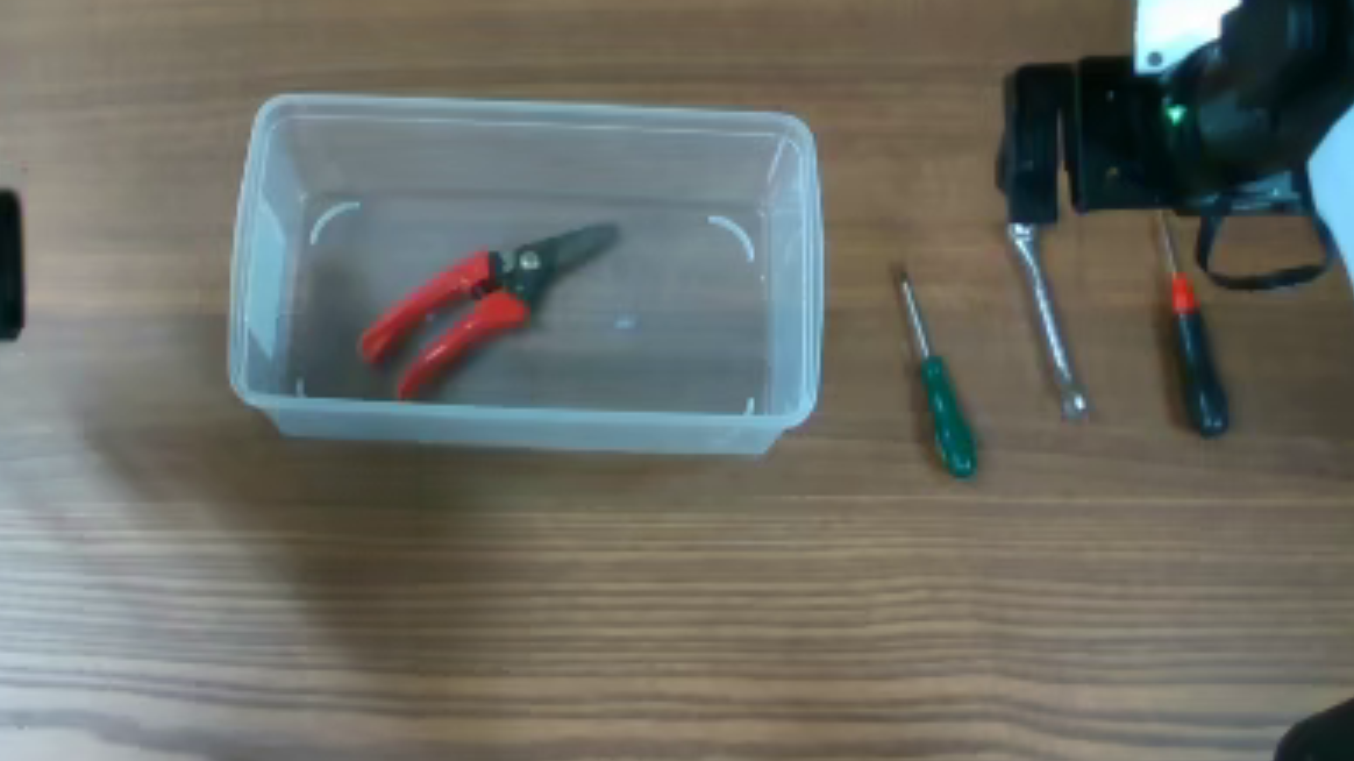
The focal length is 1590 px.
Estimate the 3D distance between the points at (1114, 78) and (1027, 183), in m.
0.06
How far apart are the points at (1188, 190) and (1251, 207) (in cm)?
4.0
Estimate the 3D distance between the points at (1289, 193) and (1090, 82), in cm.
9.8
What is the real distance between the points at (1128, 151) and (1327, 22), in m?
0.17
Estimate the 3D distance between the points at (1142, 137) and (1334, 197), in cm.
16.1
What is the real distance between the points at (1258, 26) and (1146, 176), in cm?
15.2
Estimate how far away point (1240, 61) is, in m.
0.54
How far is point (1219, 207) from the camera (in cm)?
68.5
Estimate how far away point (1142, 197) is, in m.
0.68
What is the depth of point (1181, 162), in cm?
64.5
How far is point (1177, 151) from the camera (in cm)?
64.3
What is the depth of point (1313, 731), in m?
0.48
